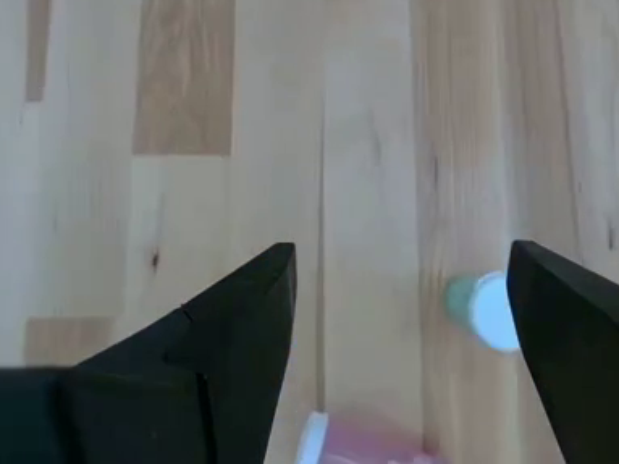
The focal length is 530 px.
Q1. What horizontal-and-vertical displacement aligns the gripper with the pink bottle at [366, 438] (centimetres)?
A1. left 0.7, down 13.4

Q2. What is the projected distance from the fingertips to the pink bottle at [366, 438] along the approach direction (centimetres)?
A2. 7.9

